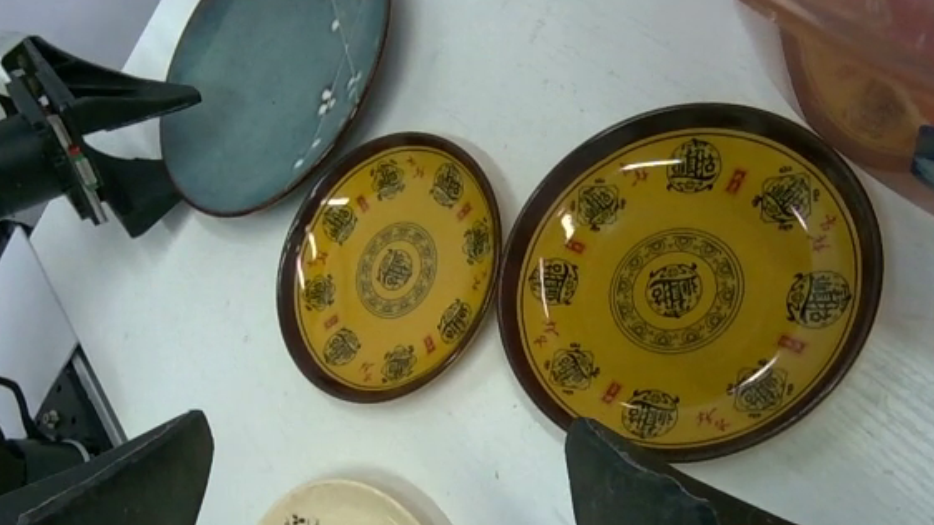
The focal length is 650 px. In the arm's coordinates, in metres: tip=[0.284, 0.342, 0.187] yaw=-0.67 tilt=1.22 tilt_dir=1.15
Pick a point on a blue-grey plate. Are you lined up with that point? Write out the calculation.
Blue-grey plate: pixel (283, 42)
Where the gripper would land if lowered straight down: (615, 479)
Error right in the image ≈ -0.204 m
Error up in the image ≈ 0.307 m
Image right, in the arm's axes = (cos(yaw), sin(yaw)) = (cos(-0.67), sin(-0.67)) = (0.784, -0.621)
Image up, in the arm's axes = (-sin(yaw), cos(yaw)) = (0.621, 0.784)
Move = error right * image right + error up * image up = -0.204 * (0.784, -0.621) + 0.307 * (0.621, 0.784) = (0.031, 0.367) m
Goal = tip + move = (0.284, 0.342) + (0.031, 0.367) = (0.315, 0.709) m
Distance to move = sqrt(0.031^2 + 0.367^2) = 0.368 m
Lined up (within 0.02 m)? 0.368 >= 0.02, so no
